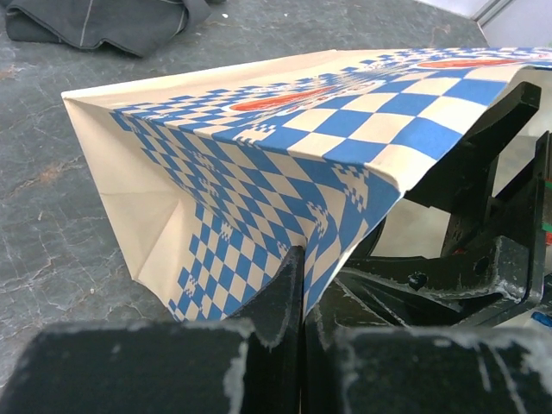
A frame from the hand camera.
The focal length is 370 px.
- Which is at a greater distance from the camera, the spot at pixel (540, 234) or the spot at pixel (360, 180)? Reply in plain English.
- Between the spot at pixel (540, 234) and the spot at pixel (360, 180), the greater distance from the camera belongs to the spot at pixel (540, 234).
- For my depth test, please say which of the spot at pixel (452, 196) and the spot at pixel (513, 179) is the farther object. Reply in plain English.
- Of the spot at pixel (452, 196) and the spot at pixel (513, 179), the one sitting further away is the spot at pixel (452, 196).
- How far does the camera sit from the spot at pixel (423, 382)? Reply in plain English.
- Looking through the camera, the spot at pixel (423, 382) is about 29 mm away.
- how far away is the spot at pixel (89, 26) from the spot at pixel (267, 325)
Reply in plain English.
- As the crow flies, the spot at pixel (267, 325) to the spot at pixel (89, 26) is 390 mm.
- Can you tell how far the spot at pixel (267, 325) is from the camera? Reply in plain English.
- The spot at pixel (267, 325) appears at a camera distance of 75 mm.
